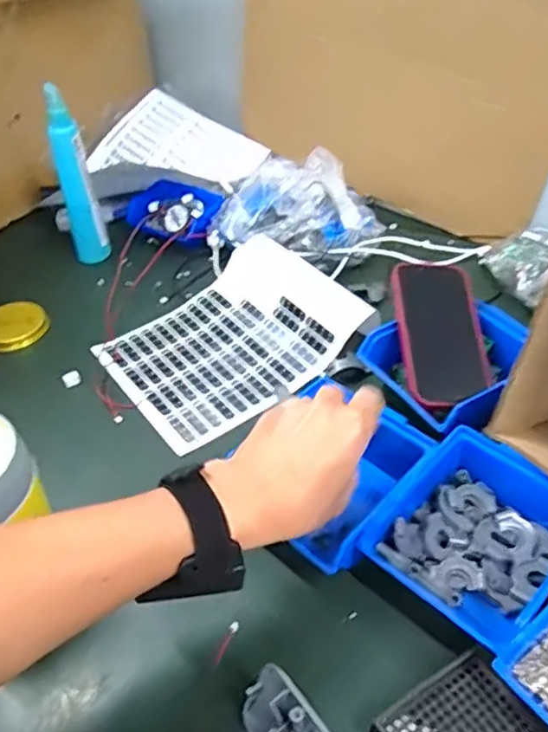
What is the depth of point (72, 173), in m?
0.715
